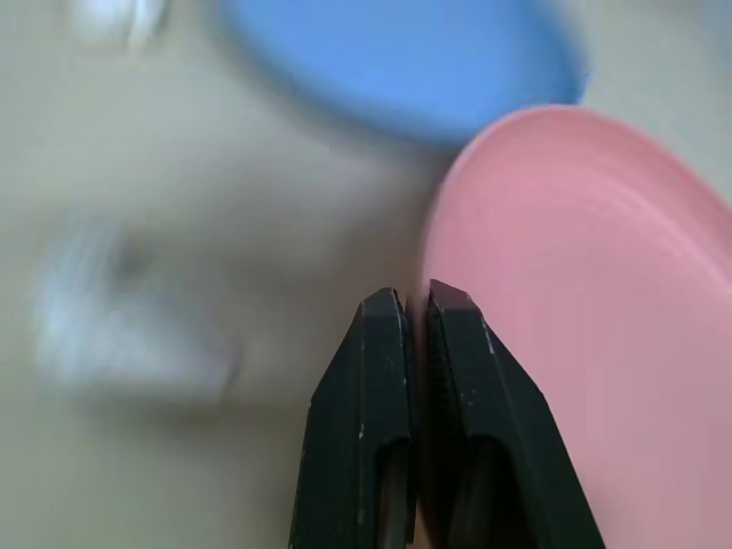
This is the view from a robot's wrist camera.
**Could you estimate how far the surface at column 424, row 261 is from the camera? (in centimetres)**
9 cm

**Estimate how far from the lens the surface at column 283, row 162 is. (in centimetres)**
17 cm

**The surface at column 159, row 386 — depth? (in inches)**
5 in

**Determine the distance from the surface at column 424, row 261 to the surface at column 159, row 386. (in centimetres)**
8 cm

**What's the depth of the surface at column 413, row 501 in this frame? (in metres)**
0.06 m

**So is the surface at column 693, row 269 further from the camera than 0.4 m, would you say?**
no

